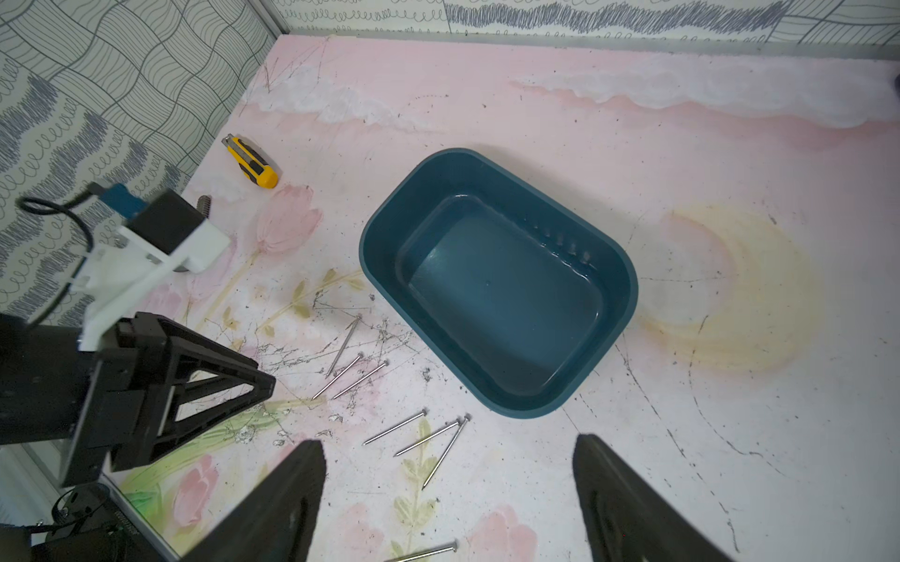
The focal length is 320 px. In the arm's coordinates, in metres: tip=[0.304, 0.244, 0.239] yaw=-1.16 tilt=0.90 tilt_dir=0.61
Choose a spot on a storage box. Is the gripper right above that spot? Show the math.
Storage box: pixel (385, 233)
Going straight down, the gripper lands at: (504, 433)
Offset right in the picture ≈ -0.117 m
Offset up in the picture ≈ 0.190 m
Picture right, in the arm's axes = (cos(yaw), sin(yaw)) = (cos(-1.16), sin(-1.16)) = (0.399, -0.917)
Picture up, in the arm's axes = (-sin(yaw), cos(yaw)) = (0.917, 0.399)
Move = offset right × picture right + offset up × picture up = -0.117 × (0.399, -0.917) + 0.190 × (0.917, 0.399) = (0.128, 0.183) m
New position = tip + move = (0.304, 0.244) + (0.128, 0.183) = (0.432, 0.427) m
Distance to move = √(0.128² + 0.183²) = 0.223 m
Lined up (within 0.02 m)? 0.223 ≥ 0.02, so no
